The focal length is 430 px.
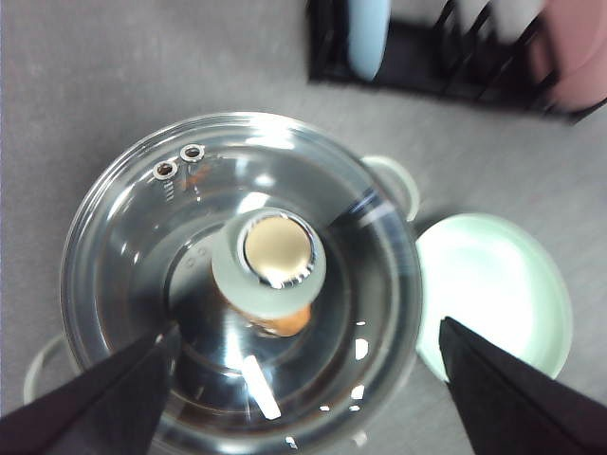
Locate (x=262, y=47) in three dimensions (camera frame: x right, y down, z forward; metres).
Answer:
(-0.067, -0.223, 0.538)

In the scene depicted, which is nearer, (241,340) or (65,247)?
(65,247)

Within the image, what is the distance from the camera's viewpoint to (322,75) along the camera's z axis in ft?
1.74

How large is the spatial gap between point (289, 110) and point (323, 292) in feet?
0.76

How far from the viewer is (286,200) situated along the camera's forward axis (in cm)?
40.4

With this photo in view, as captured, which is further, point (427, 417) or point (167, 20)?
point (167, 20)

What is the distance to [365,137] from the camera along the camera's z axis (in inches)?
20.96

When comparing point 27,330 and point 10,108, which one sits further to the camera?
point 10,108

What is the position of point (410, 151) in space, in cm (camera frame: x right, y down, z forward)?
(11.9, -9.6, 54.4)

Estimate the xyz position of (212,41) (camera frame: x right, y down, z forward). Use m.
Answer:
(-0.124, -0.224, 0.523)

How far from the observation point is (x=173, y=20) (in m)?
0.52

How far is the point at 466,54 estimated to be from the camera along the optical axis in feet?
1.73

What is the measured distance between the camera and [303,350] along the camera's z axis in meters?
0.39

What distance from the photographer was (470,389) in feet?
0.34

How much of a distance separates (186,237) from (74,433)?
31.3cm

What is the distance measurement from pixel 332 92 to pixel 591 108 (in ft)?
1.20

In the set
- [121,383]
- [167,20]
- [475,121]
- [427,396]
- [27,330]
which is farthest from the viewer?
[475,121]

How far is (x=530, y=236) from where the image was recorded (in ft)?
1.80

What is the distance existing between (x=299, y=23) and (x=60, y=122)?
315mm

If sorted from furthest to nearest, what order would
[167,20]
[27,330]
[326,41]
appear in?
1. [167,20]
2. [326,41]
3. [27,330]

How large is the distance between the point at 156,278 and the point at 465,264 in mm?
343

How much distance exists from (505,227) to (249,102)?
337 millimetres

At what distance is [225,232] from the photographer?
0.881 feet
